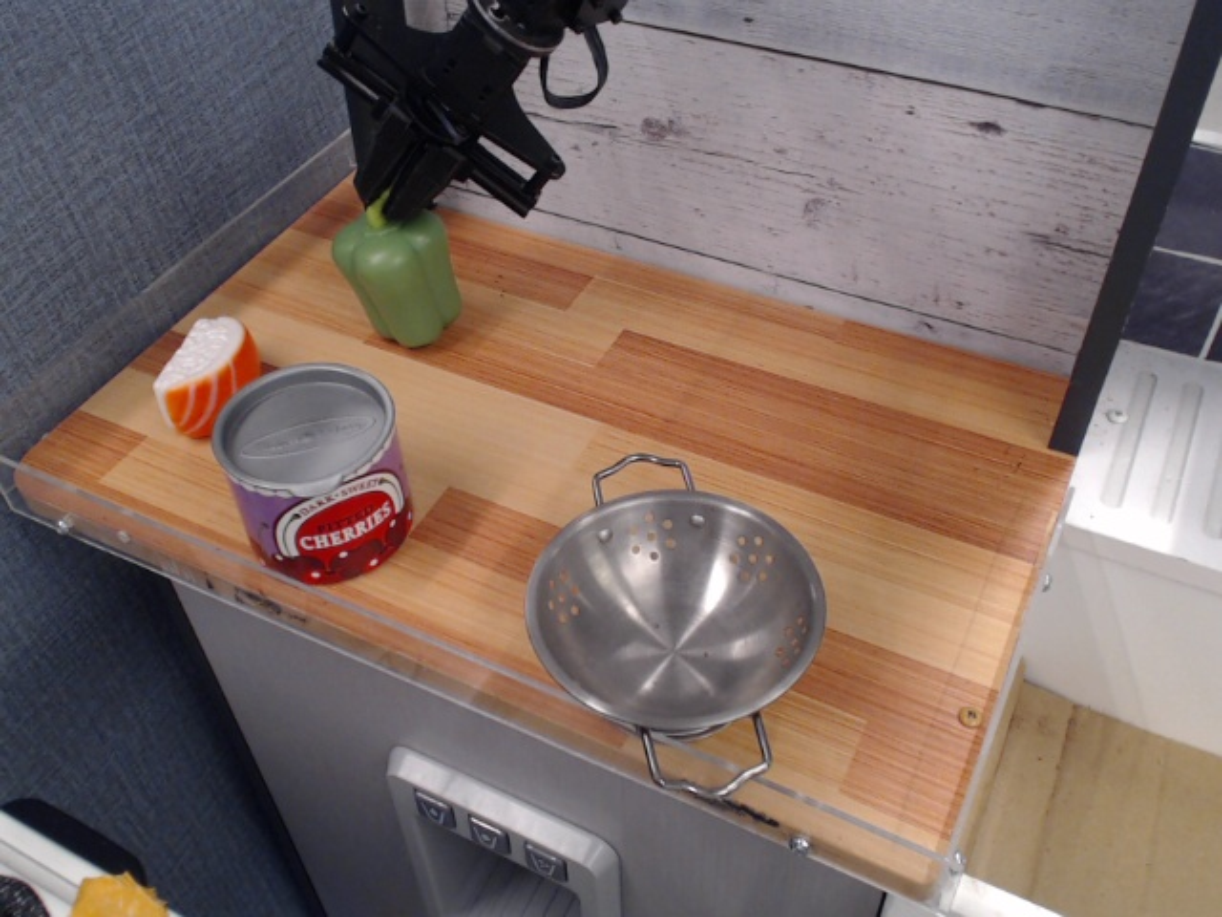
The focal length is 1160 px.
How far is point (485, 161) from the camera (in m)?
0.473
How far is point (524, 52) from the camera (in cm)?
41.9
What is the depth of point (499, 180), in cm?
47.6
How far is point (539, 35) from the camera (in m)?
0.423
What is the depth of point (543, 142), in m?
0.471
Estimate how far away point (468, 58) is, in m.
0.432
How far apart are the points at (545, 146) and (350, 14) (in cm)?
8.9
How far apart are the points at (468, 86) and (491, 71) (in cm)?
1.2
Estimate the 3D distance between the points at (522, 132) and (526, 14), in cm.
6.1
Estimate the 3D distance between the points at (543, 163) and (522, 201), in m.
0.023
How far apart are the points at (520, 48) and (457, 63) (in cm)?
3.1
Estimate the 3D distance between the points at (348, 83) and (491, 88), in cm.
6.2
